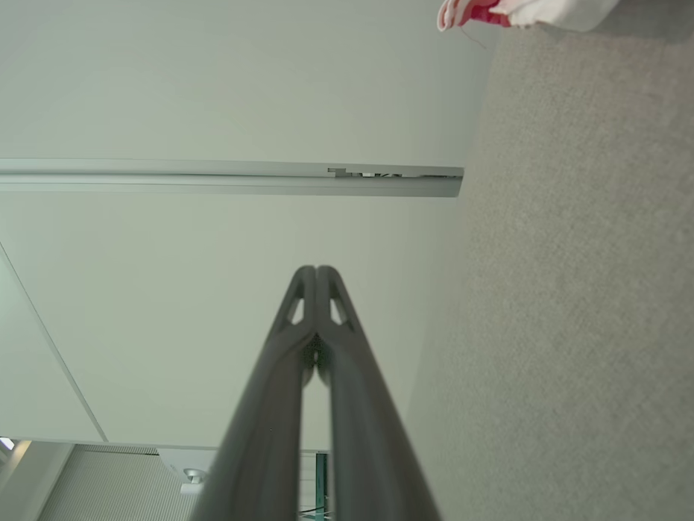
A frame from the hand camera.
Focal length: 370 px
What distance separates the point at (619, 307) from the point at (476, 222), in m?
around 0.186 m
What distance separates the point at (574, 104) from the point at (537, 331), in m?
around 0.136 m
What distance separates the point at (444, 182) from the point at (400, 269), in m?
around 0.221 m
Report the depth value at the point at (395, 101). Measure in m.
around 0.639 m
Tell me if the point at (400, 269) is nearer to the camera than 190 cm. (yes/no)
yes
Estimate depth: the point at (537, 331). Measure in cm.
around 24.0 cm
